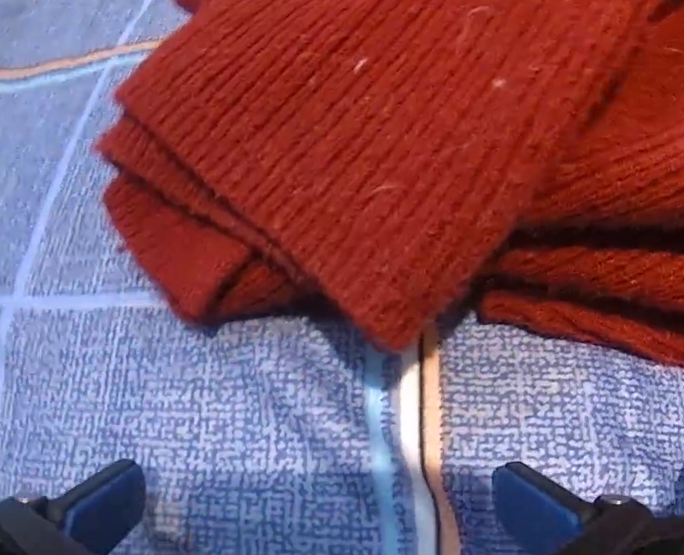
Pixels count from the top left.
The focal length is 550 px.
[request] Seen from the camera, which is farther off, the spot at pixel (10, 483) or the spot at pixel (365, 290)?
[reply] the spot at pixel (10, 483)
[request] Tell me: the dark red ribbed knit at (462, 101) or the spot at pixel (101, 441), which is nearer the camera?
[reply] the dark red ribbed knit at (462, 101)
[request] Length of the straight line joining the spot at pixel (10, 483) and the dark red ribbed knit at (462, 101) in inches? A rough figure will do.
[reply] roughly 8 in
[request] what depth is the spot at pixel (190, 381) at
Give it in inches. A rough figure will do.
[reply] roughly 7 in
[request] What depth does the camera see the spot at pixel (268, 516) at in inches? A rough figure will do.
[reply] roughly 6 in
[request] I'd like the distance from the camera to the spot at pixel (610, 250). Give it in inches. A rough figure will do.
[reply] roughly 6 in
